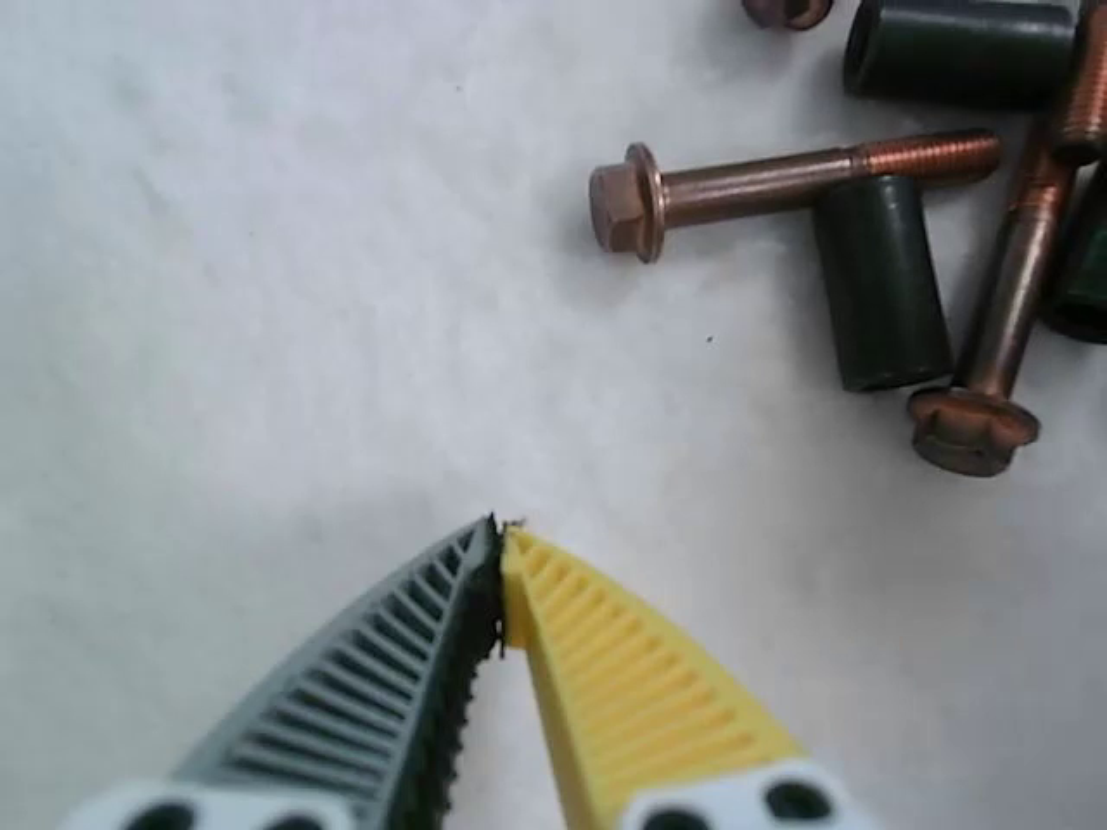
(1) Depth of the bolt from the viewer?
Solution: about 15.5 cm
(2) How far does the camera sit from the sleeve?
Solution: about 14.8 cm
